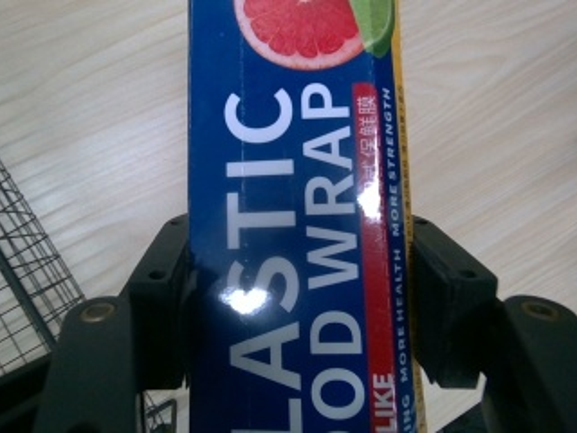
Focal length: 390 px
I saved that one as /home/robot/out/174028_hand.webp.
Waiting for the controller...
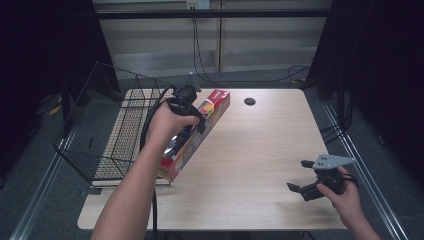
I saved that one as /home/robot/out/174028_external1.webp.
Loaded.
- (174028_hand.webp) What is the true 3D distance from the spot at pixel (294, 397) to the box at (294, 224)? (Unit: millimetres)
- Estimated: 33 mm.
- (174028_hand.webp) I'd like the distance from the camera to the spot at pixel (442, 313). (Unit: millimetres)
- It's 74 mm away.
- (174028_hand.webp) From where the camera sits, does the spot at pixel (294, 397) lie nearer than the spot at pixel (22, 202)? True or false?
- true
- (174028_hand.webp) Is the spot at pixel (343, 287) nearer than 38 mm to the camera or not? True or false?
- false
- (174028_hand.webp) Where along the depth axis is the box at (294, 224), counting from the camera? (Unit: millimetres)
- I'd estimate 79 mm.
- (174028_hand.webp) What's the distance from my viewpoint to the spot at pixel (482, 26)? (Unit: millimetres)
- The camera is 325 mm from the spot at pixel (482, 26).
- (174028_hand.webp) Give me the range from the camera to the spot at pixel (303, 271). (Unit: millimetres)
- Close to 78 mm.
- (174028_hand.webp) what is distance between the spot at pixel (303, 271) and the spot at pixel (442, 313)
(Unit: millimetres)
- Roughly 26 mm in a straight line.
